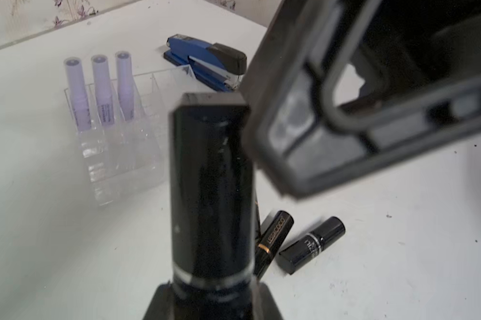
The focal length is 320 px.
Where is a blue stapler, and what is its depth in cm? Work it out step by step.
Position in the image: (218, 62)
Edge pixels: (197, 78), (211, 43)
Apparent size = sqrt((211 - 197)^2 + (78 - 43)^2) = 38 px
Actual size: about 5.6 cm
Depth = focal length * actual size / apparent size = 320 * 5.6 / 38 = 47.2 cm
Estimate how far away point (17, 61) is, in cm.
48.9
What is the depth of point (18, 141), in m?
0.378
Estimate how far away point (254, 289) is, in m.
0.083
